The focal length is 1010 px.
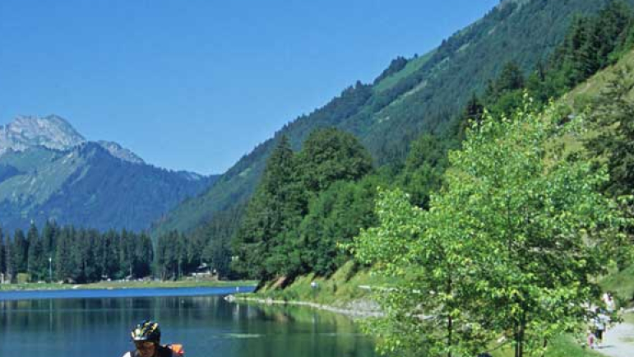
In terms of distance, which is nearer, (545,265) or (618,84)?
(545,265)

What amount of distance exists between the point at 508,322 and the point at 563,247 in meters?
2.88

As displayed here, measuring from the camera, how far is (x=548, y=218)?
31.0 meters

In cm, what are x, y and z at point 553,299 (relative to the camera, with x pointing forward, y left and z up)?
(2971, -673, -350)

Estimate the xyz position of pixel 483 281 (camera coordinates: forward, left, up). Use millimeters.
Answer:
(30289, -4878, -3050)

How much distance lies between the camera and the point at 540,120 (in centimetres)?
3512

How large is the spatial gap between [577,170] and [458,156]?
3685 millimetres

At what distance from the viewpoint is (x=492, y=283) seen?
101ft

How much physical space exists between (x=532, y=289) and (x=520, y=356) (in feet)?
9.59

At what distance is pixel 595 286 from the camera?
3197 centimetres

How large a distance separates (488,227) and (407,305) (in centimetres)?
383

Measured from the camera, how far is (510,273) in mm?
30244

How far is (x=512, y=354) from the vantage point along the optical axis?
181ft

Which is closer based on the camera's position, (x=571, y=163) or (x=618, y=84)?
(x=571, y=163)

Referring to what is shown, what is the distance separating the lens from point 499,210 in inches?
1240

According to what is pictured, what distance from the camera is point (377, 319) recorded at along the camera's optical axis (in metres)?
34.3

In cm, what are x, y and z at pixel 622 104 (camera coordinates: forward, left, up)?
(6601, -1906, 457)

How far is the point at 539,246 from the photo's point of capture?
105ft

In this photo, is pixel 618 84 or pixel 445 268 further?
pixel 618 84

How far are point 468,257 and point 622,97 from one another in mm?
41241

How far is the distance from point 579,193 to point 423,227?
4.81m
